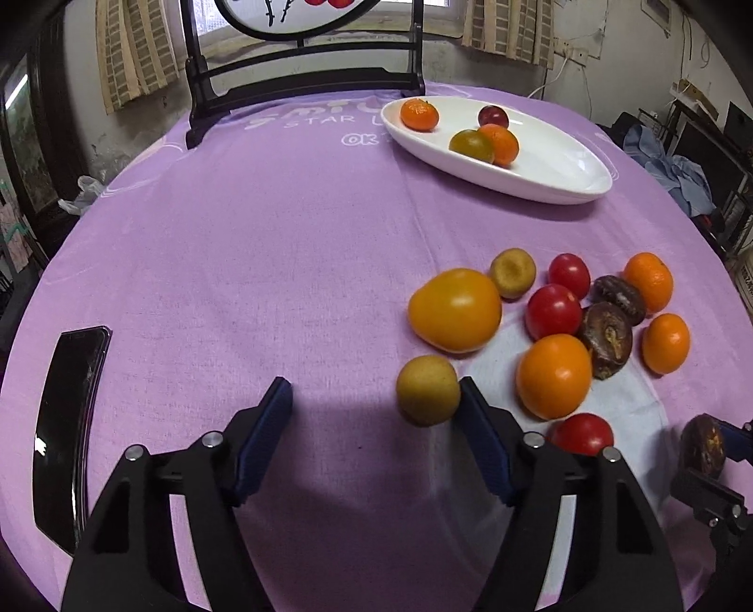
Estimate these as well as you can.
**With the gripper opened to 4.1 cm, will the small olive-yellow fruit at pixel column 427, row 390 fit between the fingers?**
Yes.

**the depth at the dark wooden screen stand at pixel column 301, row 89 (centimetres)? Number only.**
33.9

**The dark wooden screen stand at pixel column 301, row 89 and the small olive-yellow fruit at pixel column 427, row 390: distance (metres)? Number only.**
0.455

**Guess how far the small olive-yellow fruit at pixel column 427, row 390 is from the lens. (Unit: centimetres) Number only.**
10.2

